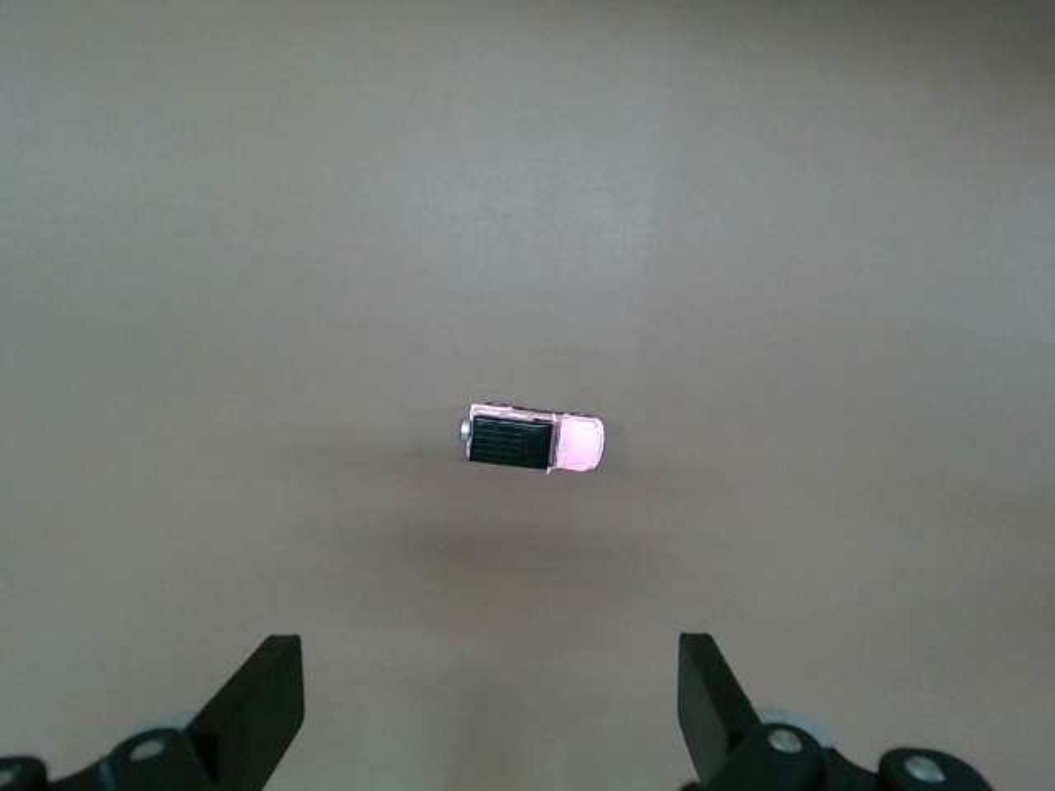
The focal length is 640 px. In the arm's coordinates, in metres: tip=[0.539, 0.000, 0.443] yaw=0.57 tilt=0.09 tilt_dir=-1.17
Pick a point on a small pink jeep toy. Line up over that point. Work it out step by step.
Small pink jeep toy: pixel (506, 435)
Where the gripper would land: (528, 387)
Offset right in the image ~ -0.020 m
Offset up in the image ~ -0.036 m
Image right, in the arm's axes = (cos(yaw), sin(yaw)) = (cos(0.57), sin(0.57)) = (0.842, 0.540)
Image up, in the arm's axes = (-sin(yaw), cos(yaw)) = (-0.540, 0.842)
Move = offset right * image right + offset up * image up = -0.020 * (0.842, 0.540) + (-0.036) * (-0.540, 0.842) = (0.003, -0.041) m
Goal = tip + move = (0.539, 0.000) + (0.003, -0.041) = (0.542, -0.041) m
Distance to move = sqrt(0.003**2 + (-0.041)**2) = 0.041 m
Lined up already (within 0.02 m)? 0.041 >= 0.02, so no
